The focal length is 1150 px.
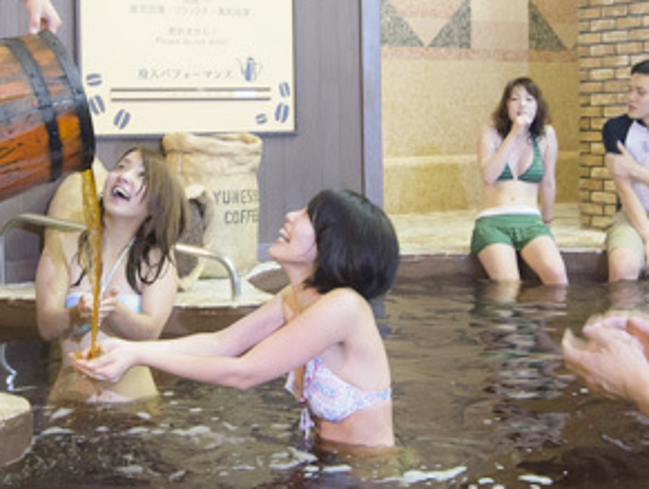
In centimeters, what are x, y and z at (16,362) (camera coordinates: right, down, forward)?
(-123, 47, 466)

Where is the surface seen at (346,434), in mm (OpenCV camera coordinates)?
(63, 541, 3397)

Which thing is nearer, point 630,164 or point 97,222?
point 97,222

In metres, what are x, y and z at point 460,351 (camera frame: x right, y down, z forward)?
(0.58, 0.45, 5.00)

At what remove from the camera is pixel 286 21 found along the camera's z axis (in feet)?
21.9

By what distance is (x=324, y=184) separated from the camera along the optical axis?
693cm

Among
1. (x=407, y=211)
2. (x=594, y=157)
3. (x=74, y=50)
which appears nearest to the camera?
(x=74, y=50)

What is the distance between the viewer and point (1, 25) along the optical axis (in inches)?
229

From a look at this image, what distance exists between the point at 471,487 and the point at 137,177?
5.03 feet

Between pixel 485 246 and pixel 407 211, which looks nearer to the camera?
pixel 485 246

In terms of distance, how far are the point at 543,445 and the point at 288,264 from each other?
41.7 inches

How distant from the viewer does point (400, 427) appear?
12.4 ft

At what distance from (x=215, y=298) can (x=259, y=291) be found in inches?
18.1

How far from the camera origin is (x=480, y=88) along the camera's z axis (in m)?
11.6

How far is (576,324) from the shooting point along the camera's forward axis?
556 cm

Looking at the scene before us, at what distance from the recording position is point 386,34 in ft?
35.5

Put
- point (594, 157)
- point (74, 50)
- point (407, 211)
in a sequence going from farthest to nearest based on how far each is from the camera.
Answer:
point (407, 211) > point (594, 157) > point (74, 50)

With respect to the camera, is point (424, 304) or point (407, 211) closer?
point (424, 304)

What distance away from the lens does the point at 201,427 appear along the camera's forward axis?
376 centimetres

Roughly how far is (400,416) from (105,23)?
3125 mm

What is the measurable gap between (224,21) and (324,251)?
3614 mm

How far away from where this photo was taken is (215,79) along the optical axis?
6.46 meters

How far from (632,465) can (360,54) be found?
3.96m
